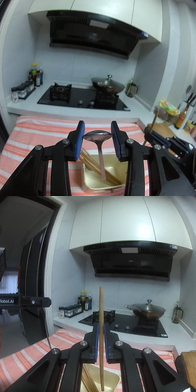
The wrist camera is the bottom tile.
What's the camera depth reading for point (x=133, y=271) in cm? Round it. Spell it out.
ninety-three centimetres
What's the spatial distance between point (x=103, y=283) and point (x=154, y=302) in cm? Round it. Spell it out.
sixty-nine centimetres
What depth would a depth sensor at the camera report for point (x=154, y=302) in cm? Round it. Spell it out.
ninety-four centimetres
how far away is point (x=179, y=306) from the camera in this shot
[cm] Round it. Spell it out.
seventy-four centimetres
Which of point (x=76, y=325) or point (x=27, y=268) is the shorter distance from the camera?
point (x=76, y=325)
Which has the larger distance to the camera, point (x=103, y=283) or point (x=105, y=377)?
point (x=103, y=283)
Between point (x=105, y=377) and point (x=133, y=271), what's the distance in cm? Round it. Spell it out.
ninety-six centimetres
